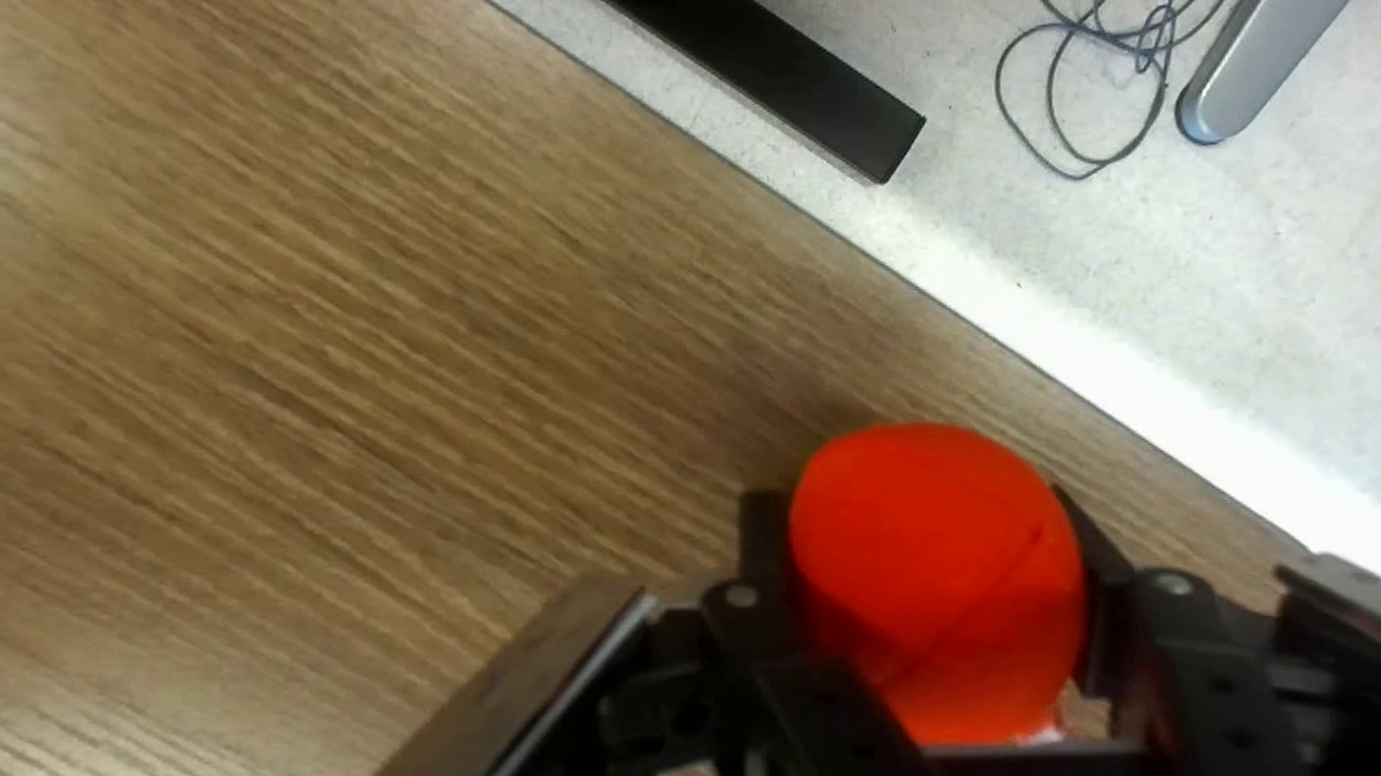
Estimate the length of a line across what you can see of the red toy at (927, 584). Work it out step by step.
Real span ≈ 4.2 cm
Edges: (799, 589), (1085, 578)
Apparent span = √((1085 − 799)² + (589 − 578)²) = 286 px
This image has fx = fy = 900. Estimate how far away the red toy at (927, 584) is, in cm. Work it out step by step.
Distance from the camera = focal length × real span / apparent span = 900 × 4.2 / 286 = 13.2 cm
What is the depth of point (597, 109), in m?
0.154
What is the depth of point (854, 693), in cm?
9.4
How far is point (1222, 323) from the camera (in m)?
0.900
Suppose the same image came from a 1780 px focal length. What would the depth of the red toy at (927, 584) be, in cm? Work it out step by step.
Distance from the camera = focal length × real span / apparent span = 1780 × 4.2 / 286 = 26.1 cm
